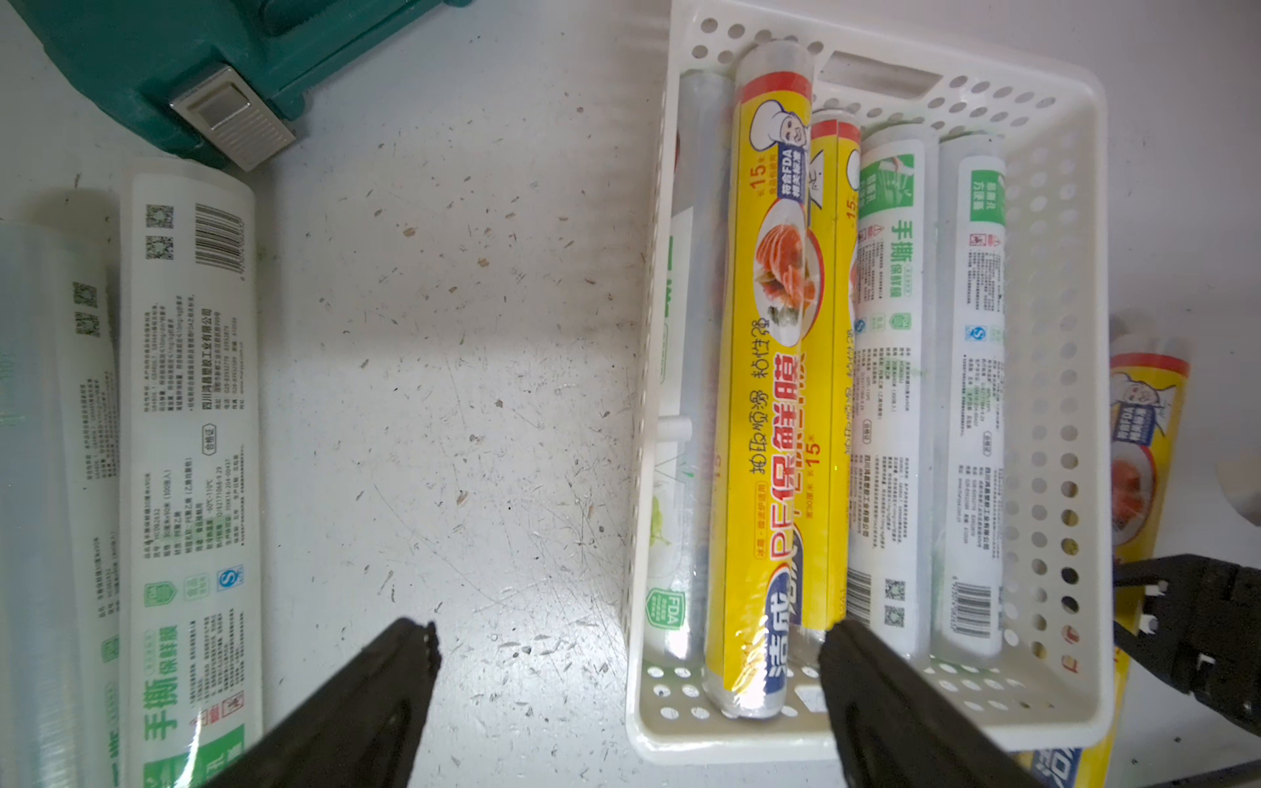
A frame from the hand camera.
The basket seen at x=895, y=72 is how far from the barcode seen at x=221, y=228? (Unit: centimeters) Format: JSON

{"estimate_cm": 36.1}

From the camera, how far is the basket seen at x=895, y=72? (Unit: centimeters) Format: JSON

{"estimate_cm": 24.8}

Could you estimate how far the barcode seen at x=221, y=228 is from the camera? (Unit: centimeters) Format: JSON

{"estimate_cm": 21.0}

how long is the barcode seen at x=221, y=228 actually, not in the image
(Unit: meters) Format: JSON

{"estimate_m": 0.026}

